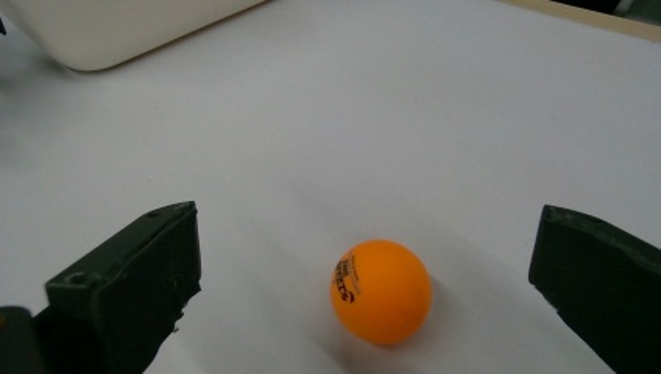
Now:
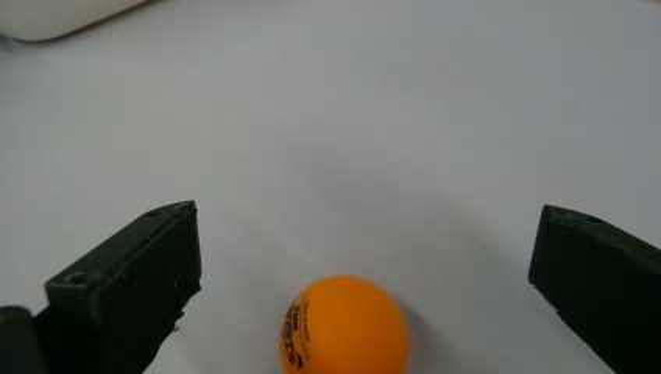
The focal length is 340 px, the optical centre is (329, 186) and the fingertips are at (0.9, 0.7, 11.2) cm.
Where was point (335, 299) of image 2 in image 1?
[376, 252]
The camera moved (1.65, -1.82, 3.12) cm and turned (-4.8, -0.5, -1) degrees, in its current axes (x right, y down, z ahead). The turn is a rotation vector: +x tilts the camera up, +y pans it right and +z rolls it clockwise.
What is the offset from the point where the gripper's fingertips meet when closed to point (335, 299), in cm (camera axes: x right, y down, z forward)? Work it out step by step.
Same point in image 1: (376, 252)
Lens distortion: small
Without the rotation = (376, 252) rotated by (4.8, 0.5, 1) degrees = (378, 224)
Parallax in y = 224 − 299 = -75 px
Pixels from centre = 224 − 186 = 38 px
Depth = (focal length × move down − pixels from centre × move ahead) ÷ parallax = (340 × (-1.82) − 38 × 3.12) ÷ (-75) = (-618.8 − 118.56) ÷ (-75) = -737.36 ÷ (-75) = 9.8 cm
Right of the camera = (x − centre x) × depth ÷ focal length = (335 − 329) × 9.8 ÷ 340 = 0.2 cm
Down from the camera = (y − centre y) × depth ÷ focal length = (299 − 186) × 9.8 ÷ 340 = 3.3 cm
From the fingertips = (right, down, depth) − fingertips = (0.2, 3.3, 9.8) − (0.9, 0.7, 11.2) = (-0.7, 2.6, -1.4) cm
Would closing now pinch that exact spot? no
